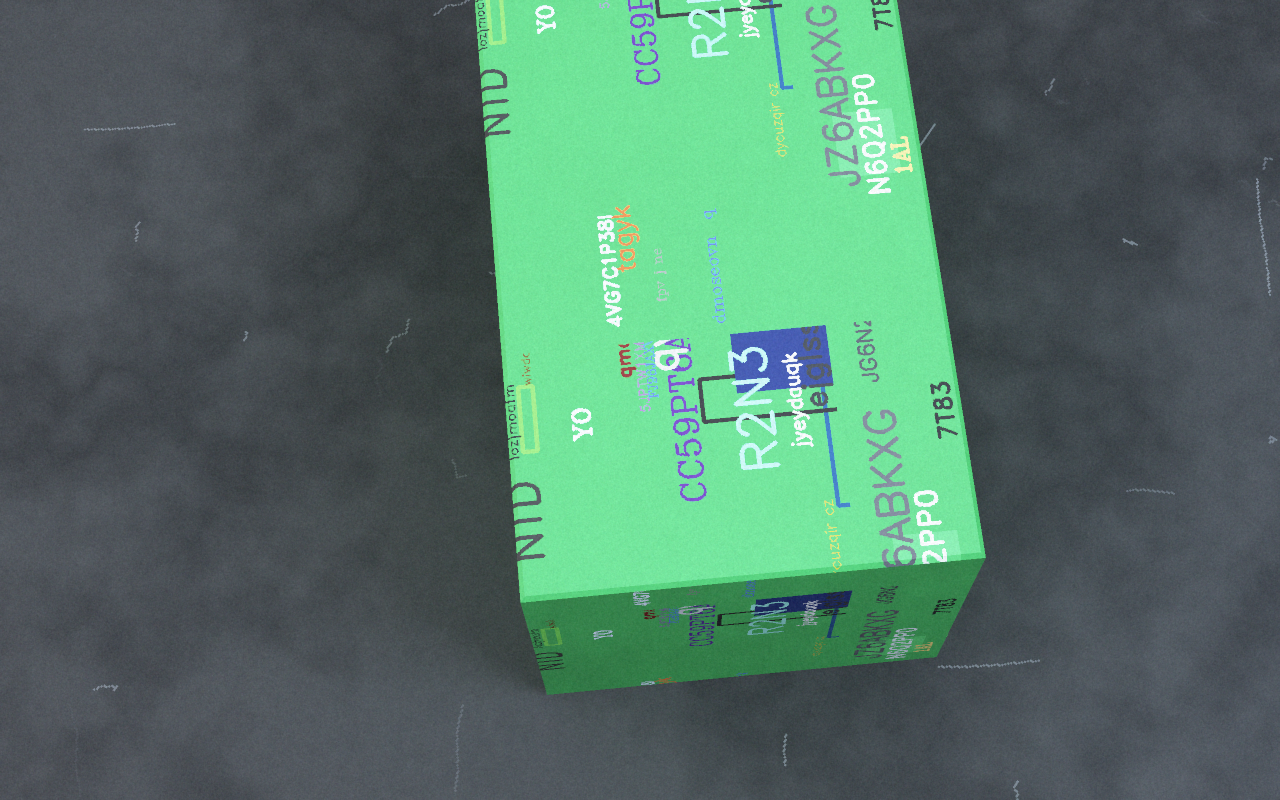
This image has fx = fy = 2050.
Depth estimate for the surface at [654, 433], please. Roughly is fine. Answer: About 348 mm.
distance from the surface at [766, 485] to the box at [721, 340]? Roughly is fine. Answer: About 27 mm.
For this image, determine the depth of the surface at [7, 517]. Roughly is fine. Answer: About 421 mm.
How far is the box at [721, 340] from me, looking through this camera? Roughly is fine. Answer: About 353 mm.
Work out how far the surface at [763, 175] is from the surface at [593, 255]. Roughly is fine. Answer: About 34 mm.
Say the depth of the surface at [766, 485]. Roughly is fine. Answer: About 344 mm.
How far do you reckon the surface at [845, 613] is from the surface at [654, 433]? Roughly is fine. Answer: About 51 mm.
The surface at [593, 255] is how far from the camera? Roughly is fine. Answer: About 359 mm.
